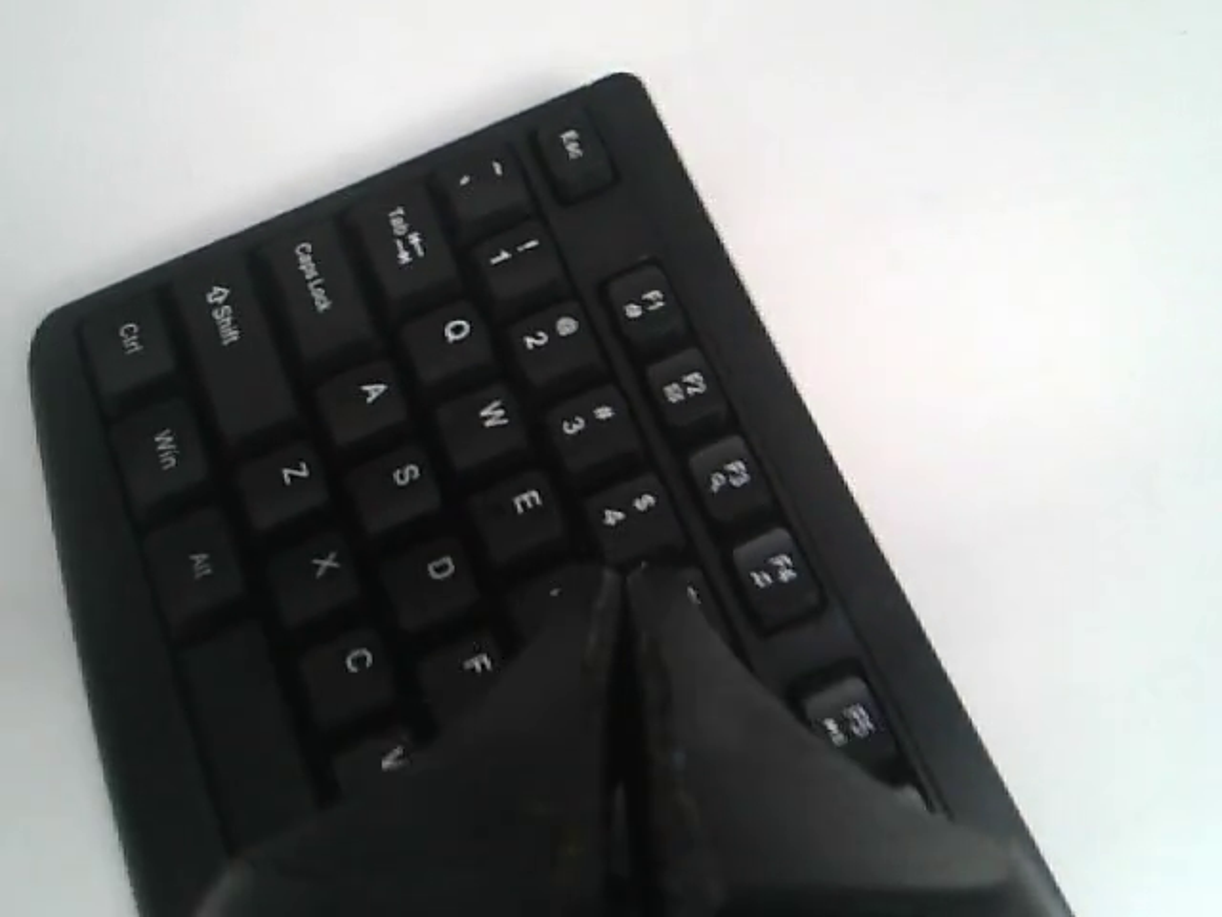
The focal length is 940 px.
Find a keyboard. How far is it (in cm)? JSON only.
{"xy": [340, 438], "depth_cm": 17.8}
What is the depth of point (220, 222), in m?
0.211
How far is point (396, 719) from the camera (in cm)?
16.6
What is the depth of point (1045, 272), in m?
0.199
